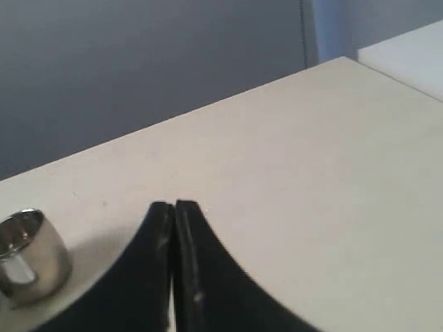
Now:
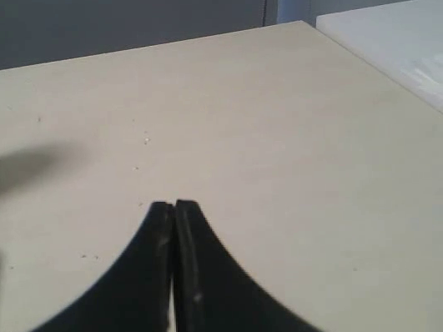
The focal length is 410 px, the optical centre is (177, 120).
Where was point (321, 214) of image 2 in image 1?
[402, 272]
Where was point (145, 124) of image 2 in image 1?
[203, 194]
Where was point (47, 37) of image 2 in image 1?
[100, 115]
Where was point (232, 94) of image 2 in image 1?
[284, 149]
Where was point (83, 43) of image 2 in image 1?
[133, 115]
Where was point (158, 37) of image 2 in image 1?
[202, 95]
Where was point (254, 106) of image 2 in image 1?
[308, 158]
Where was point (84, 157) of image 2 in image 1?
hidden
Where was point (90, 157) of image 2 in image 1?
hidden
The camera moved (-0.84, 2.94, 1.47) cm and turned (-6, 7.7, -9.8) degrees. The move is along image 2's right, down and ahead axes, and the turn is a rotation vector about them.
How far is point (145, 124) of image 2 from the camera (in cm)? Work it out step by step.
Same point in image 1: (203, 194)
Lens distortion: small
With the camera's turn undone = (203, 194) rotated by (6, -7.7, 9.8) degrees = (139, 149)
Disparity in y = 149 - 124 = 25 px
Pixels from centre = 149 - 120 = 29 px
Depth = (focal length * move down - pixels from centre * move ahead) / disparity = (410 * 2.94 - 29 * 1.47) / 25 = (1205.4 - 42.63) / 25 = 1162.77 / 25 = 46.5 cm
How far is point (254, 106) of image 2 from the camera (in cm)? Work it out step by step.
Same point in image 1: (308, 158)
Lens distortion: small
With the camera's turn undone = (308, 158) rotated by (6, -7.7, 9.8) degrees = (245, 131)
Disparity in y = 131 - 106 = 25 px
Pixels from centre = 131 - 120 = 11 px
Depth = (focal length * move down - pixels from centre * move ahead) / disparity = (410 * 2.94 - 11 * 1.47) / 25 = (1205.4 - 16.17) / 25 = 1189.23 / 25 = 47.6 cm
